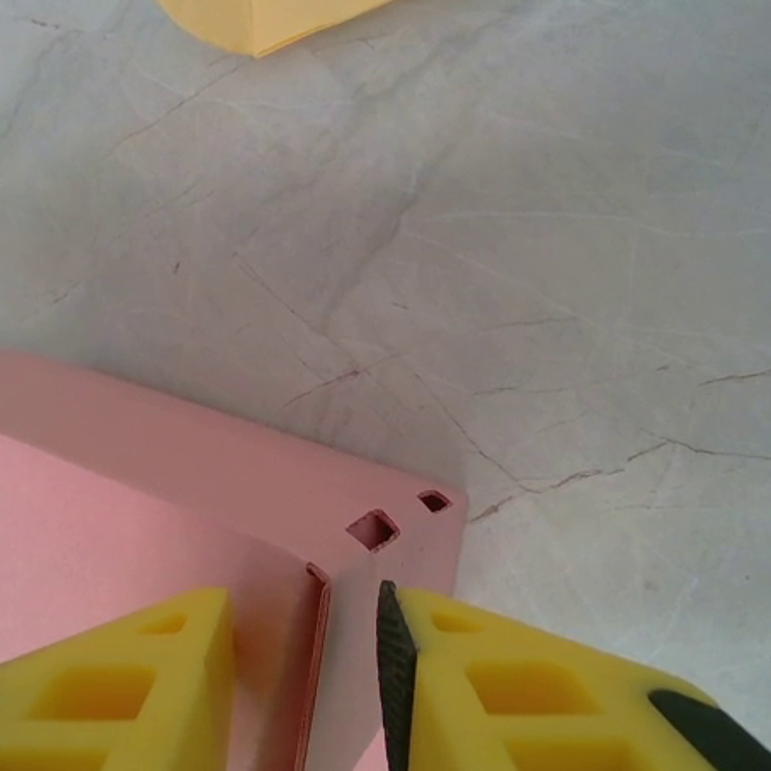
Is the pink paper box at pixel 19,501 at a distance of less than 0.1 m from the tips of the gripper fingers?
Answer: yes
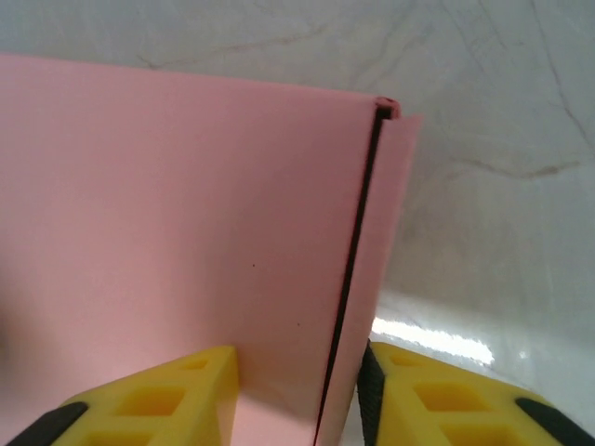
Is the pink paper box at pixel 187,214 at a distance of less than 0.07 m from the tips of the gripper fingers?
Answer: yes
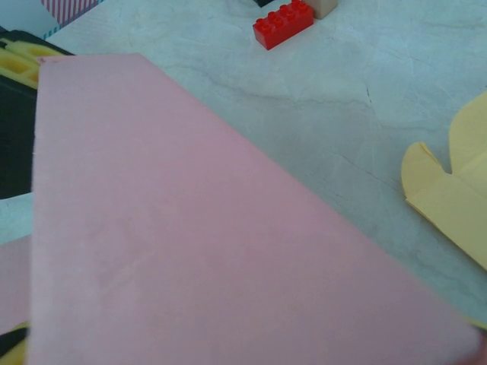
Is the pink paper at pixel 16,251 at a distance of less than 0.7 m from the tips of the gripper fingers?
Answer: yes
